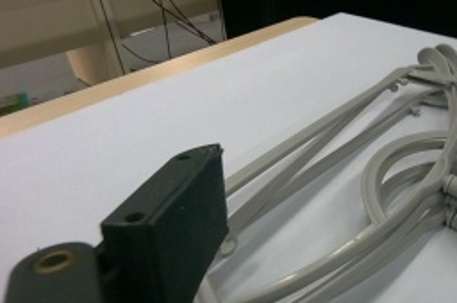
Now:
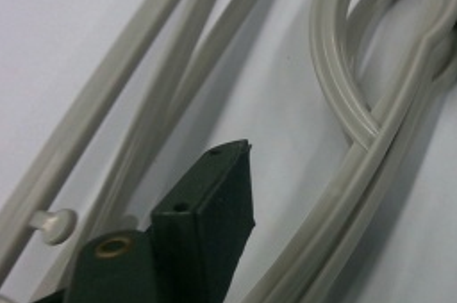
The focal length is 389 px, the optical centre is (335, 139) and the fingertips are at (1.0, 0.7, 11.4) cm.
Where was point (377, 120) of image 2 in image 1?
[387, 215]
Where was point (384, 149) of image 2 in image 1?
[387, 232]
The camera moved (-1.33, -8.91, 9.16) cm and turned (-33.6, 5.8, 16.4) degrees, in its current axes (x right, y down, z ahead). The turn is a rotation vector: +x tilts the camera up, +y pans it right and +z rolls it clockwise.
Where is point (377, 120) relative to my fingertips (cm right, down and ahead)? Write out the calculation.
Same point in image 1: (387, 215)
Lens distortion: small
With the camera's turn undone = (387, 215) rotated by (33.6, -5.8, -16.4) degrees = (335, -33)
Parallax in y = -33 − 120 = -153 px
Pixels from centre = -33 − 139 = -172 px
Depth = (focal length × move down − pixels from centre × move ahead) / parallax = (389 × (-8.91) − (-172) × 9.16) / (-153) = (-3465.99 − (-1575.52)) / (-153) = -1890.47 / (-153) = 12.4 cm
Right of the camera = (x − centre x) × depth / focal length = (377 − 335) × 12.4 / 389 = 1.3 cm
Down from the camera = (y − centre y) × depth / focal length = (120 − 139) × 12.4 / 389 = -0.6 cm
Offset = (right, down, depth) − fingertips = (1.3, -0.6, 12.4) − (1.0, 0.7, 11.4) = (0.3, -1.3, 1.0) cm
If I closed now, would that point be between the fingertips? maybe
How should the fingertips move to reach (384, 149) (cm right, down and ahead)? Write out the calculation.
Same point in image 1: (387, 232)
Lens distortion: small
With the camera's turn undone = (387, 232) rotated by (33.6, -5.8, -16.4) degrees = (339, -14)
Parallax in y = -14 − 149 = -163 px
Pixels from centre = -14 − 139 = -153 px
Depth = (focal length × move down − pixels from centre × move ahead) / parallax = (389 × (-8.91) − (-153) × 9.16) / (-163) = (-3465.99 − (-1401.48)) / (-163) = -2064.51 / (-163) = 12.7 cm
Right of the camera = (x − centre x) × depth / focal length = (384 − 335) × 12.7 / 389 = 1.6 cm
Down from the camera = (y − centre y) × depth / focal length = (149 − 139) × 12.7 / 389 = 0.3 cm
Offset = (right, down, depth) − fingertips = (1.6, 0.3, 12.7) − (1.0, 0.7, 11.4) = (0.6, -0.4, 1.3) cm
If I closed now, would that point be between the fingertips? maybe
